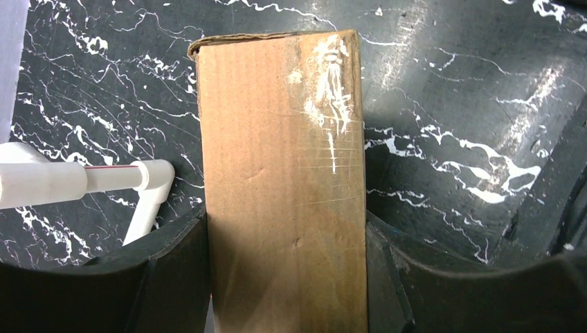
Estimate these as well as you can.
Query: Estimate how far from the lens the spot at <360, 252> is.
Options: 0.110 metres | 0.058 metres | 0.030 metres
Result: 0.110 metres
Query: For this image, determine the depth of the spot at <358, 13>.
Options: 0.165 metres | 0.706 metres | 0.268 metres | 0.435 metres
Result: 0.268 metres
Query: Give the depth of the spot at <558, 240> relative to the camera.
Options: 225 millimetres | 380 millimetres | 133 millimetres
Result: 225 millimetres
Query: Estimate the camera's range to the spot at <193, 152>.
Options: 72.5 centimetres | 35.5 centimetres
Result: 35.5 centimetres
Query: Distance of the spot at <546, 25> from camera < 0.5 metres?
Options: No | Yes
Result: Yes
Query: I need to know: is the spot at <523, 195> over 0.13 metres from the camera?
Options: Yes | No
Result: Yes
